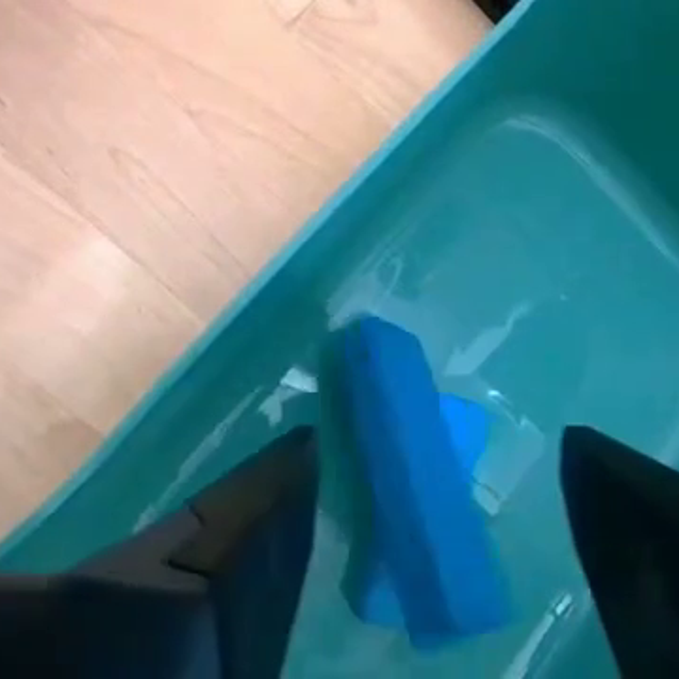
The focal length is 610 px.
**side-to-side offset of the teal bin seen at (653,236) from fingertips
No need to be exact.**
I'd say 98 millimetres right.

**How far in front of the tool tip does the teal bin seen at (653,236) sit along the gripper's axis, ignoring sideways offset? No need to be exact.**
Looks like 150 millimetres.

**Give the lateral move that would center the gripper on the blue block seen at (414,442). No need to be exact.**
My estimate is 2 millimetres left.

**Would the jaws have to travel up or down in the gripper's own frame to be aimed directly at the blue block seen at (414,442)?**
Move the gripper down.

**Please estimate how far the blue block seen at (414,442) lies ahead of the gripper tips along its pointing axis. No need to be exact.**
Still 55 millimetres.

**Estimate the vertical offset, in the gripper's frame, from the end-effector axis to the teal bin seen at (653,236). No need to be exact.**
It's 9 millimetres up.

